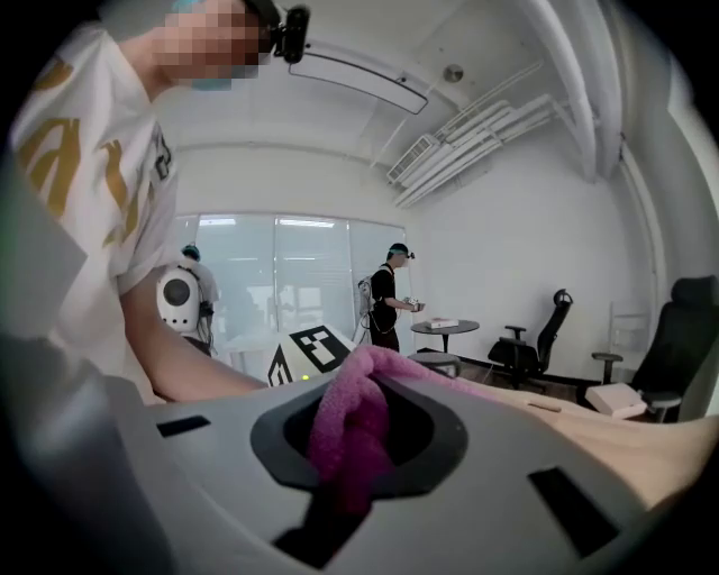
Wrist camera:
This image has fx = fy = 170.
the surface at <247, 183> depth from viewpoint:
188.3 cm
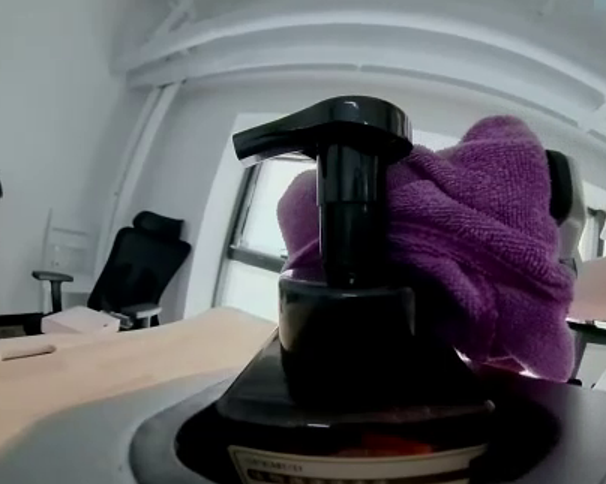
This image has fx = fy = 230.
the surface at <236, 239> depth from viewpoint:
160.3 cm
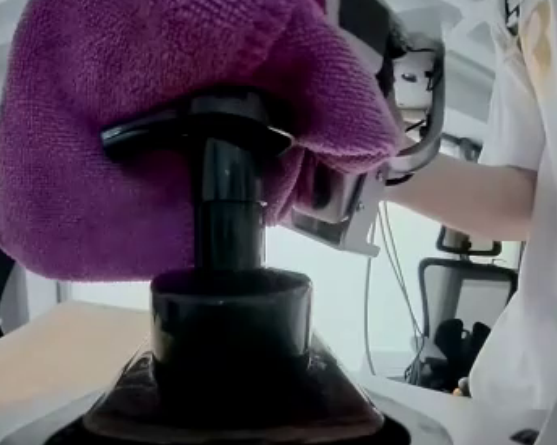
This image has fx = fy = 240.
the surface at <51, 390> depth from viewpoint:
22.7 cm
